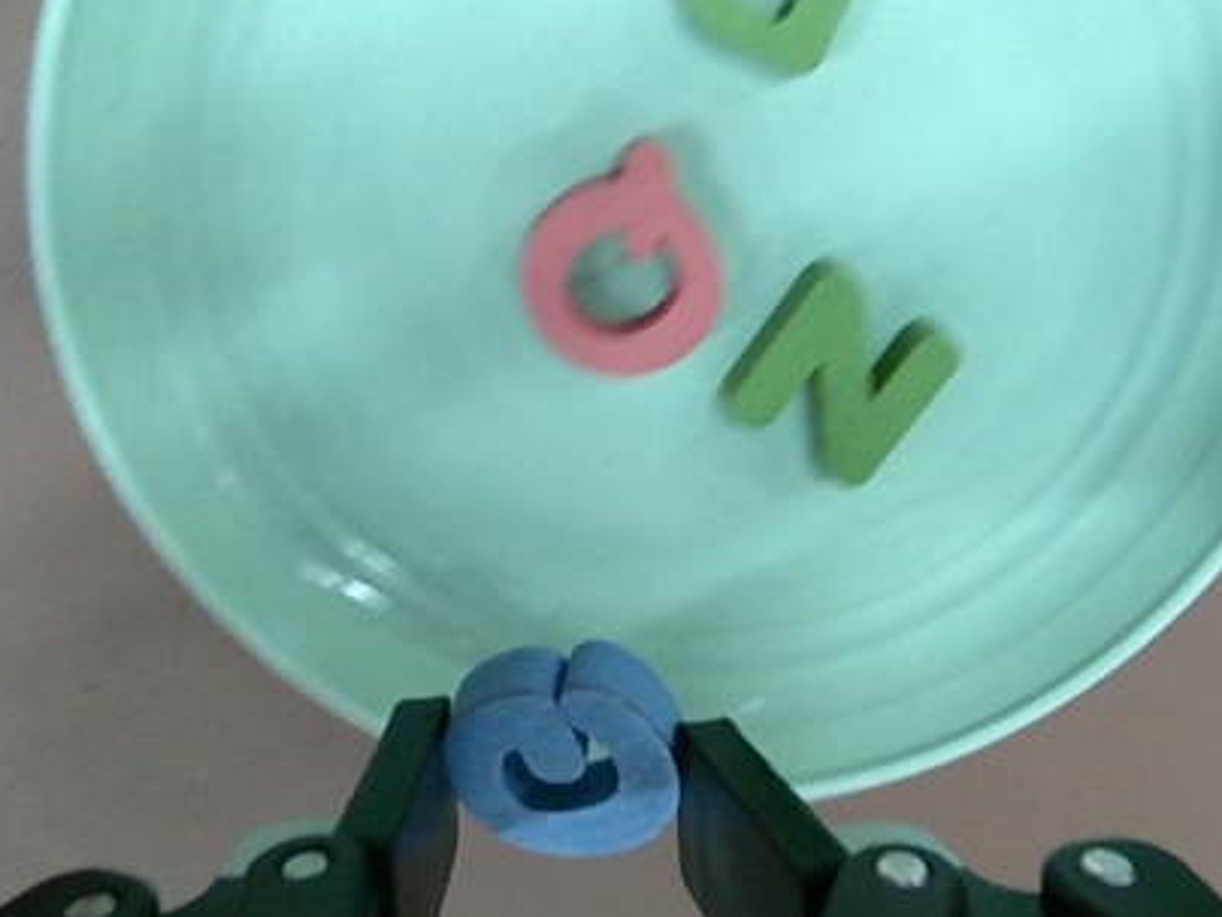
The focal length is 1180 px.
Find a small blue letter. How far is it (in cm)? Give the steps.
Position in the image: (561, 755)
Edges: (446, 750), (673, 750)
Apparent span = 673 − 446 = 227 px
Actual span ≈ 2.8 cm
Depth = focal length × actual span / apparent span = 1180 × 2.8 / 227 = 14.6 cm
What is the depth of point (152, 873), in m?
0.24
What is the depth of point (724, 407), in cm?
20.3
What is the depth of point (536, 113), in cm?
18.6
